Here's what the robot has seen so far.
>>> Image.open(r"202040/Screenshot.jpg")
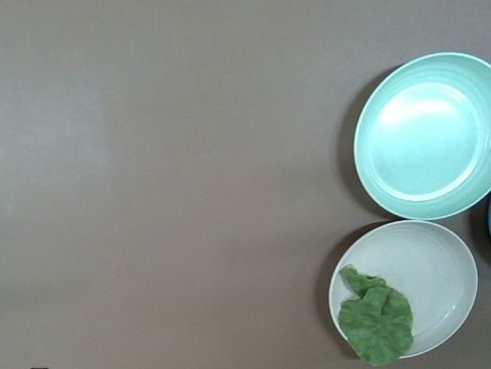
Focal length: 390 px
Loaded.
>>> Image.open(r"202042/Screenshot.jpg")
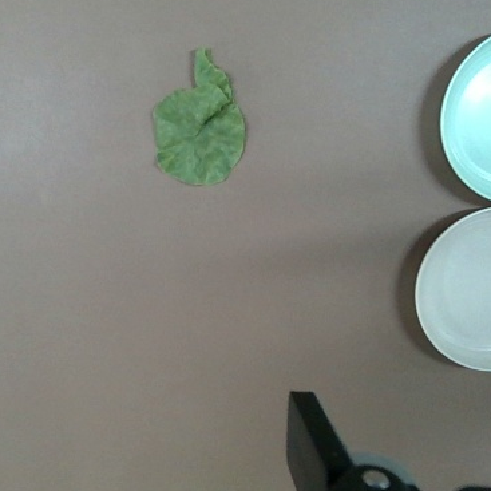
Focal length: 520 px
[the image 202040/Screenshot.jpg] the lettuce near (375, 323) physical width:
108 mm
